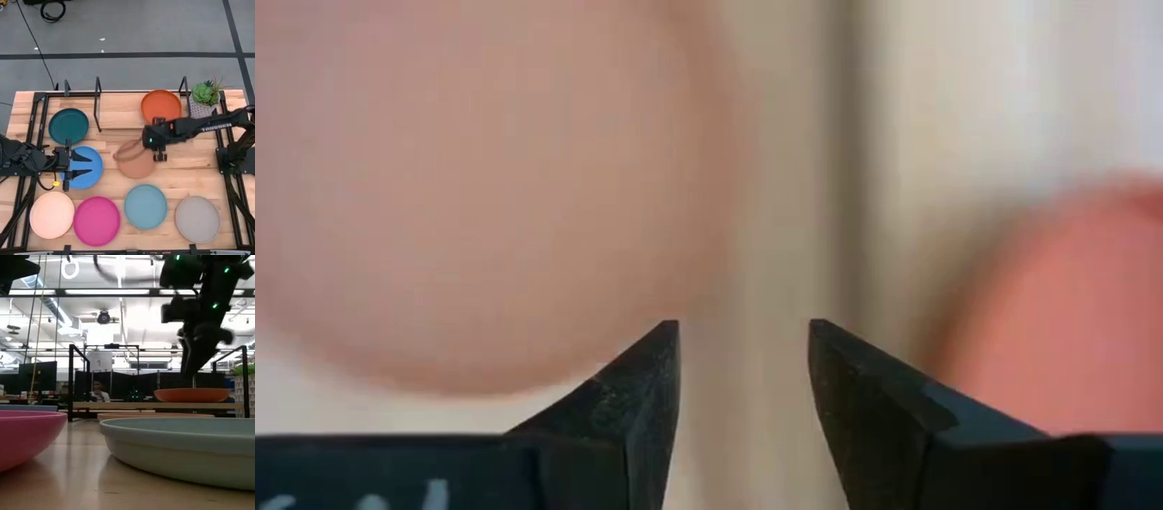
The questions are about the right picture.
Lining my fingers up with the tan plate at [467, 184] takes a sideways move of 10.0 cm left.
Measured from the fingertips, the orange plate at [1063, 298] is 18.3 cm away.
The approach-axis offset between the TCP and the tan plate at [467, 184] is 7.4 cm.
On the wrist cam picture, the tan plate at [467, 184] is away from where the fingers aim, vertically, by 2.1 cm up.
